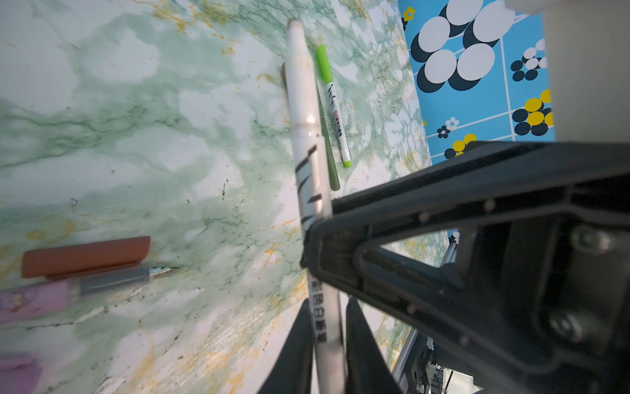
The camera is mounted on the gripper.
Sweeping your gaze from the left side of the picture, which of the white pen @ (307,138) or the pink pen @ (108,282) would you notice later? the white pen
If fog creeps into the image from the bottom edge, which of the pink pen @ (108,282) or the white pen @ (307,138) is swallowed first? the pink pen
If fog creeps into the image from the top edge, which of the white pen @ (307,138) or the pink pen @ (108,282) is swallowed first? the white pen
If the camera fired its flash, would the pink pen @ (108,282) catch more of that light than the white pen @ (307,138)? no
If someone named the wrong side of the pink pen @ (108,282) for the white pen @ (307,138) from the camera's view, which side would a correction say: left or right? right
